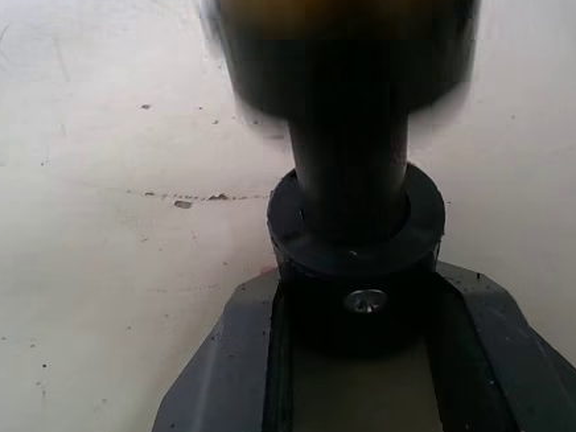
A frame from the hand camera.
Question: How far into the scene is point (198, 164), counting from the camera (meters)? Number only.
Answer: 0.133

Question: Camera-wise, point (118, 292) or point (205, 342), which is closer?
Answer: point (205, 342)

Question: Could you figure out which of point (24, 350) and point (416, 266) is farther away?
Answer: point (24, 350)

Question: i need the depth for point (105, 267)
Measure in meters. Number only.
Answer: 0.113

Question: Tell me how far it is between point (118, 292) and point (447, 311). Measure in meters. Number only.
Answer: 0.067

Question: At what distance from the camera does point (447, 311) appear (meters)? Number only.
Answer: 0.080

